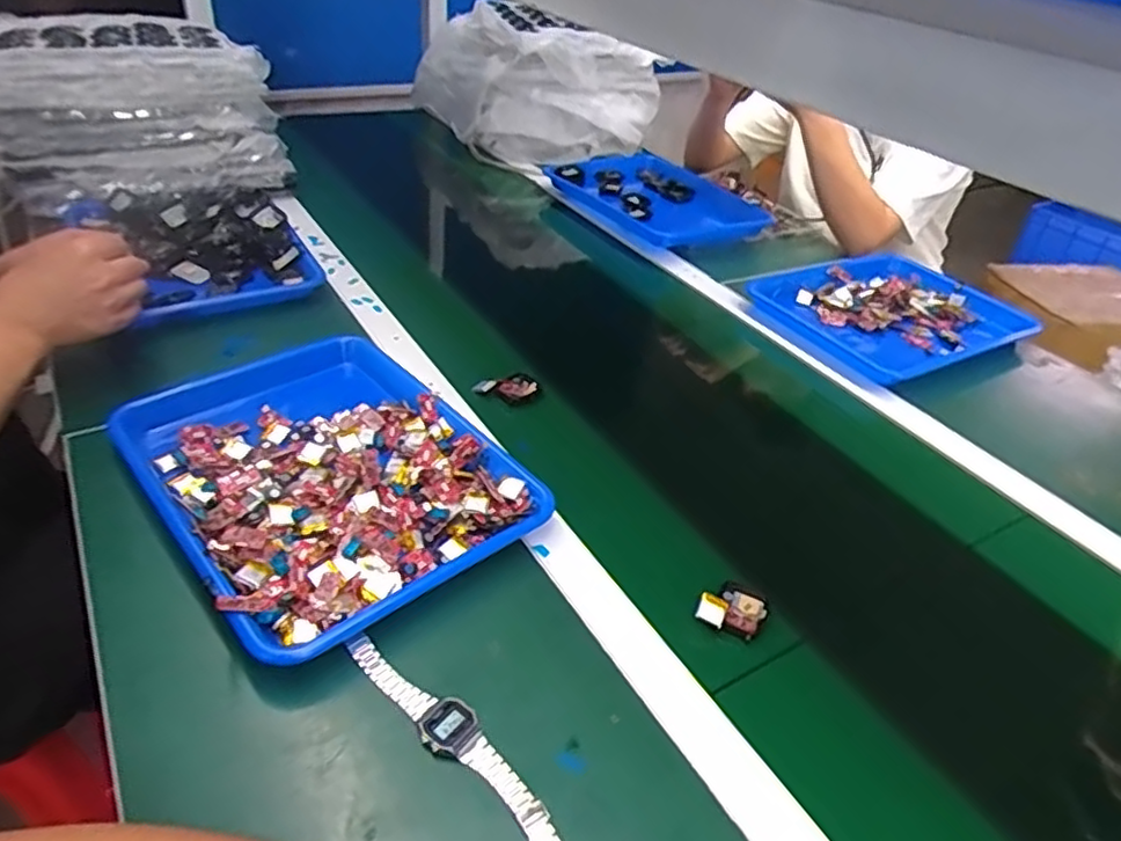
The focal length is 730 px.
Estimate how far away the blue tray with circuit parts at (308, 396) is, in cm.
61.9
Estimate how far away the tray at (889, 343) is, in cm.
97.1
